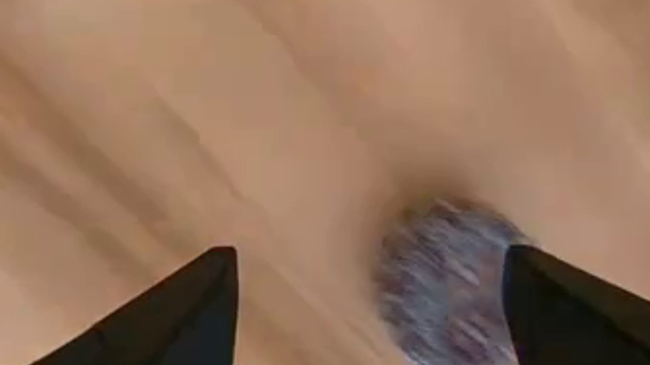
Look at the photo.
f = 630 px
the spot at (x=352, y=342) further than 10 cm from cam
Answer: yes
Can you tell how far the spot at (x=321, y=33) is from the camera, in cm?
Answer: 23 cm
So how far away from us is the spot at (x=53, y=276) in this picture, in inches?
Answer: 9 in
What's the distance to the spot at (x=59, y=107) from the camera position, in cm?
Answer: 22 cm
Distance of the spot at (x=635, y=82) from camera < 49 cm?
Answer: yes
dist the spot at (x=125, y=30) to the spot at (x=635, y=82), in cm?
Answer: 20 cm
